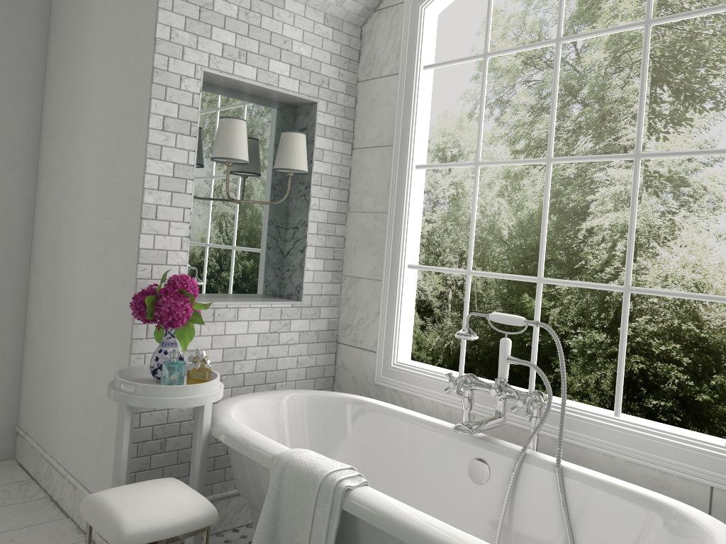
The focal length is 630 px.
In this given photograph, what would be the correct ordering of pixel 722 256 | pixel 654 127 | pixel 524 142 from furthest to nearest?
pixel 524 142 > pixel 654 127 > pixel 722 256

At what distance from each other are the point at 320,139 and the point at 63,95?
1.54 m

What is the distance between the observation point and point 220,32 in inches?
118

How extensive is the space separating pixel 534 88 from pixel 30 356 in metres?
7.09

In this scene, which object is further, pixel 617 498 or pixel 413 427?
pixel 413 427

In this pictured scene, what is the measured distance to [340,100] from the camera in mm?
3522

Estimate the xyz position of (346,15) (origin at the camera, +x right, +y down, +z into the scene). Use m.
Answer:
(-0.09, -1.28, 3.49)

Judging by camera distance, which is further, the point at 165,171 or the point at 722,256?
the point at 722,256

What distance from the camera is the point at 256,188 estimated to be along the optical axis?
3392mm

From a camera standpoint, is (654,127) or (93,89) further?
(654,127)

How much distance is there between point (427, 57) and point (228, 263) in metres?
1.50

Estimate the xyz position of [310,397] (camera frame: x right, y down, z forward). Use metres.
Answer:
(-0.25, 0.74, 3.04)

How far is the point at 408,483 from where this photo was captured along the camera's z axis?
2719 mm

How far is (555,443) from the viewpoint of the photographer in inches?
102

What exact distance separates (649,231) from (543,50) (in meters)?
2.89

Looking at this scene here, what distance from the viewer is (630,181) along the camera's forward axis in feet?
24.9

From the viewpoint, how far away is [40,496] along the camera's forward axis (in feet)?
11.2

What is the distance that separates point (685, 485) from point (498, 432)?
78 centimetres

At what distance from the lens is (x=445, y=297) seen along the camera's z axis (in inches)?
375

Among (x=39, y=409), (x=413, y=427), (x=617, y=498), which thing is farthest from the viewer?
(x=39, y=409)

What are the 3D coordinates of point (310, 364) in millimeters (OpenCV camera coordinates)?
(-292, 658, 3475)

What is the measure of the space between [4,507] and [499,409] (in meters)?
2.59

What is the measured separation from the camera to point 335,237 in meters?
3.55
